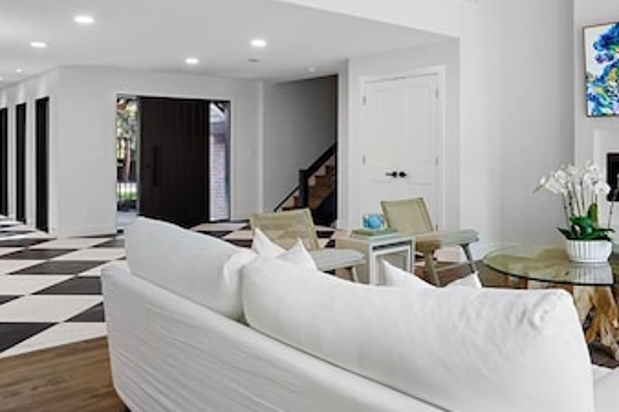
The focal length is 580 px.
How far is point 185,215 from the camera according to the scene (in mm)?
9677

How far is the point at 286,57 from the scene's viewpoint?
278 inches

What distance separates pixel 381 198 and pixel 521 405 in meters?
5.63

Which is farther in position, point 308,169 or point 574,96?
point 308,169

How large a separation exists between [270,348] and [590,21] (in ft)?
15.7

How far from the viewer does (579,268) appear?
3131 millimetres

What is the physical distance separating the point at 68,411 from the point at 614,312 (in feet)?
9.47

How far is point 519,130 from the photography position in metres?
5.95

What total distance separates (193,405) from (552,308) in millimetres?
1441

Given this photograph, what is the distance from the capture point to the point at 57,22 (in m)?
5.39

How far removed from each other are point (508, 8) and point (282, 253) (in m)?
4.82

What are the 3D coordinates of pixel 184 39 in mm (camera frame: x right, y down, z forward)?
(-1236, -1694, 6024)

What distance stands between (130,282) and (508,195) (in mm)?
4546

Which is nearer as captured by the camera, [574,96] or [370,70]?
[574,96]

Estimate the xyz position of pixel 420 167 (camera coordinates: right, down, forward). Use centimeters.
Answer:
(123, -43, 627)

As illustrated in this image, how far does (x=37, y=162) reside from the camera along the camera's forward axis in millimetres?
9321

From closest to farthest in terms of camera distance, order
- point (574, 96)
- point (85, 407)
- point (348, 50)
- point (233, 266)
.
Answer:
point (233, 266) → point (85, 407) → point (574, 96) → point (348, 50)

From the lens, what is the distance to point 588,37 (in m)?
4.97

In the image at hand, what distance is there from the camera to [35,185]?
30.7 feet

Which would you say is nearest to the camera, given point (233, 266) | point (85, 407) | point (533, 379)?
point (533, 379)

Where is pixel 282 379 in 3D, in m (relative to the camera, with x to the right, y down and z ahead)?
(-0.06, 0.46, 1.62)

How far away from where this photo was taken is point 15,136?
10544mm

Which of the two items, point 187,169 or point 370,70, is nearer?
point 370,70
